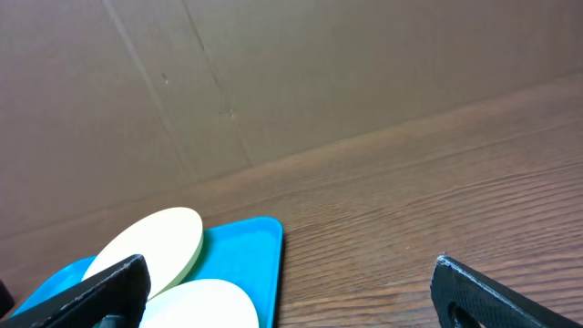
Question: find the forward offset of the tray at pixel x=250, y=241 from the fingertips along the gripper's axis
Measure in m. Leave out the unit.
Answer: 0.258

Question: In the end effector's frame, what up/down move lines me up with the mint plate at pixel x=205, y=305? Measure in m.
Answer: 0.211 down

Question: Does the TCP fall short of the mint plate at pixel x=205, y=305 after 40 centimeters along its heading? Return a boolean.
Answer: False

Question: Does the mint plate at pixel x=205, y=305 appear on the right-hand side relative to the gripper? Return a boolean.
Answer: False

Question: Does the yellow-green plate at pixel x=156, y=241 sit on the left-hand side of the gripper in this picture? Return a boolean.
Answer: True

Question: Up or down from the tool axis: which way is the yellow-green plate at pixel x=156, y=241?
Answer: down

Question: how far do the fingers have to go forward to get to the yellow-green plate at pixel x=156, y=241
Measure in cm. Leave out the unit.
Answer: 30.4

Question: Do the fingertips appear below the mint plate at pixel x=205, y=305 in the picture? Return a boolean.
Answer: False

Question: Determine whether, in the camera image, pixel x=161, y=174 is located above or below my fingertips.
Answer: Above

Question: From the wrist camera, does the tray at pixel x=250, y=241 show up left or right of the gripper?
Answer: left

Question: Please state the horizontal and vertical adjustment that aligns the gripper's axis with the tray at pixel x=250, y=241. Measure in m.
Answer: 0.055 left; 0.201 down

